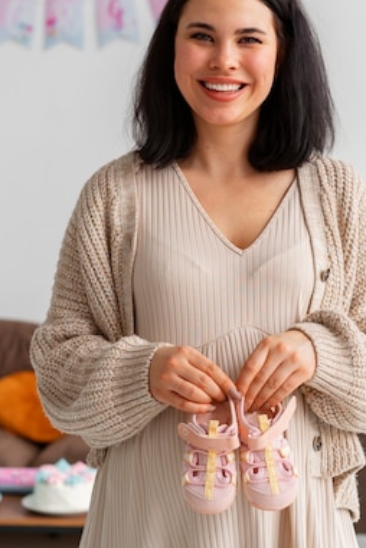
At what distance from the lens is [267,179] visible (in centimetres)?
159

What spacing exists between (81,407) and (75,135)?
3.10 metres

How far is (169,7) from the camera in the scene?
1579mm

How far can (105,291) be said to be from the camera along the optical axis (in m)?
1.55

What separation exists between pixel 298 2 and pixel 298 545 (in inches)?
27.4

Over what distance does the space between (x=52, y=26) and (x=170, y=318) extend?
10.4 ft

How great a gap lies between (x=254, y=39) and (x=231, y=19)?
1.7 inches

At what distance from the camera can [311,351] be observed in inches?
56.9

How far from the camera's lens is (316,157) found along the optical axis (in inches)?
63.6

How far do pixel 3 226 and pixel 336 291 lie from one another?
3.15 m

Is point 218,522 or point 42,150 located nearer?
point 218,522

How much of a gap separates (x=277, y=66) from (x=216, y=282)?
0.30 meters

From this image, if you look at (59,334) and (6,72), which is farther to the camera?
(6,72)

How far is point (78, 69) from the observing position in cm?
450

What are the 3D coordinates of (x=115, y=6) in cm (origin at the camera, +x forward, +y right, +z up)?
(443, -25, 99)

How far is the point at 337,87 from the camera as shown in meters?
4.28

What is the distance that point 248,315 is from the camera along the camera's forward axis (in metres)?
1.51

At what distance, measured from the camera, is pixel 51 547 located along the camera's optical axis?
3.88 metres

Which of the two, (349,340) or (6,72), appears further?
(6,72)

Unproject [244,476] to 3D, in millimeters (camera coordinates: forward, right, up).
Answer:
(1422, 72, -237)

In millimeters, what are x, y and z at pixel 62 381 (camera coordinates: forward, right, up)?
(1532, -151, -136)
